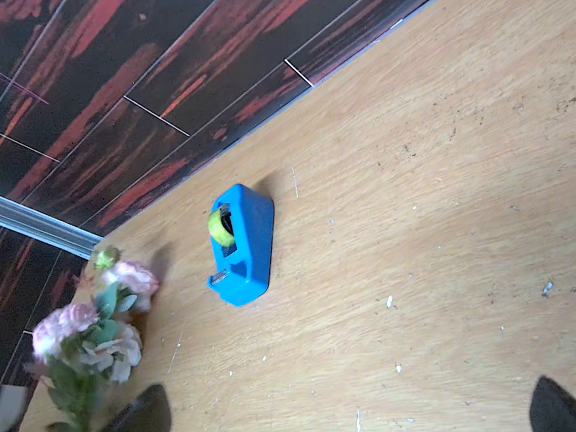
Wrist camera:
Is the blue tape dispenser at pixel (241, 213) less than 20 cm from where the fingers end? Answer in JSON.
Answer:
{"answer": false}
